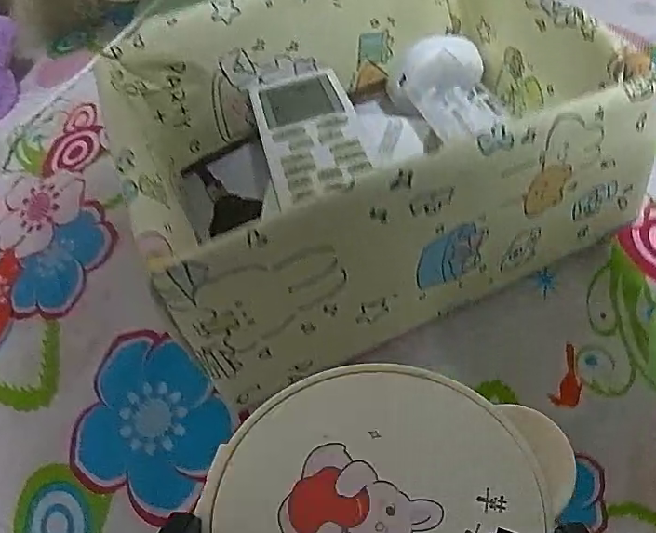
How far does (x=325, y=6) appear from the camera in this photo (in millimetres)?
270

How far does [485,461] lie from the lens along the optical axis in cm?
11.2

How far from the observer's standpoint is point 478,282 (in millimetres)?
228

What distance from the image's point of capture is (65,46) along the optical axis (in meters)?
0.47

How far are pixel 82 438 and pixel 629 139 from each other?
0.859ft

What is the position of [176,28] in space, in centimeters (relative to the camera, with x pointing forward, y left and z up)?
(24.8, 7.2, 11.5)

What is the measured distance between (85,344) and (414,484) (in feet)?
0.69

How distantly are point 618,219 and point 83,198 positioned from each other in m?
0.30

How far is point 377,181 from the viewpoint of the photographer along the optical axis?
163 mm

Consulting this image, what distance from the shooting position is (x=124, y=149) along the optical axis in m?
0.19

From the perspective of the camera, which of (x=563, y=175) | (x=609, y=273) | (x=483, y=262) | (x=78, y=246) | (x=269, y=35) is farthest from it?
(x=78, y=246)

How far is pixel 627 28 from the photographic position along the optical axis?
380mm

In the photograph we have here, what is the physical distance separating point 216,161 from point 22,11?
340 mm

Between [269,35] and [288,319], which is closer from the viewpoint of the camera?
[288,319]

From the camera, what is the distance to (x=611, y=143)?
0.19m

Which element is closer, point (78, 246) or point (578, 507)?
point (578, 507)

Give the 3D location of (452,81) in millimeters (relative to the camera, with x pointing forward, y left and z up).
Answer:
(275, -61, 95)

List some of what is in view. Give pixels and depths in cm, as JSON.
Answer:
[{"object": "round cream box", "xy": [378, 530], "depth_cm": 10.5}, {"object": "yellow-green fabric storage box", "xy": [396, 191], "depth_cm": 16.6}]
